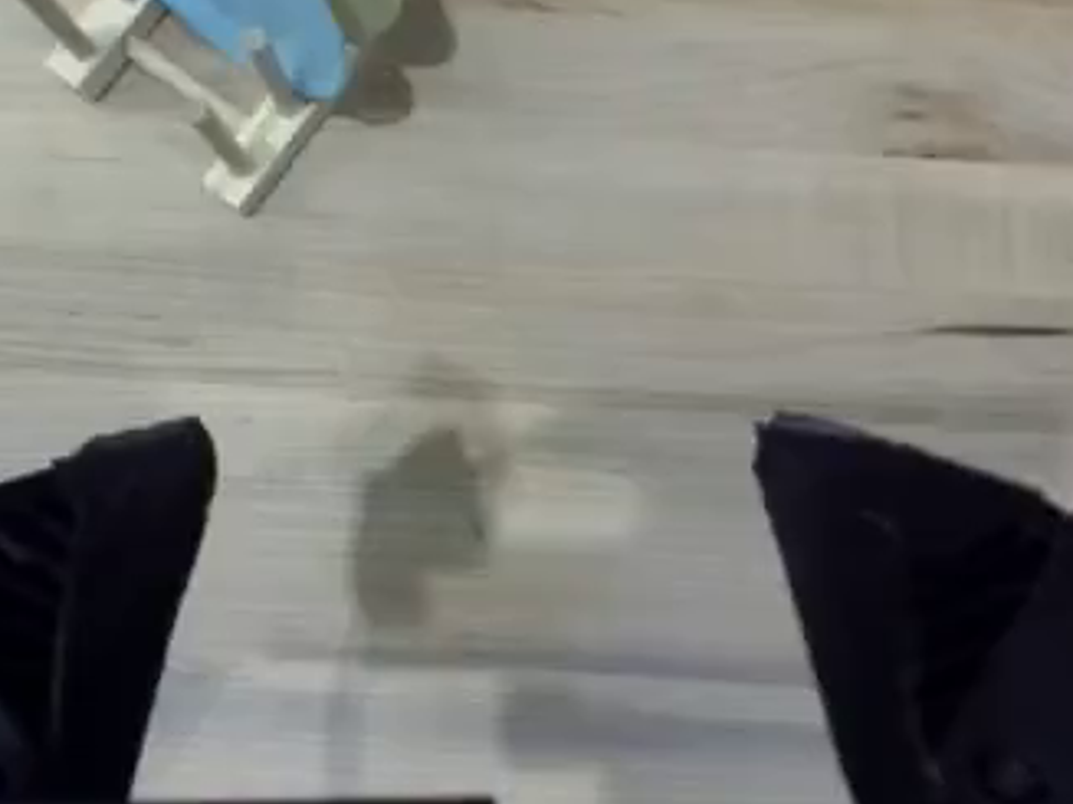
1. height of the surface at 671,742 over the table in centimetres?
0.0 centimetres
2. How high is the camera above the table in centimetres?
40.7 centimetres
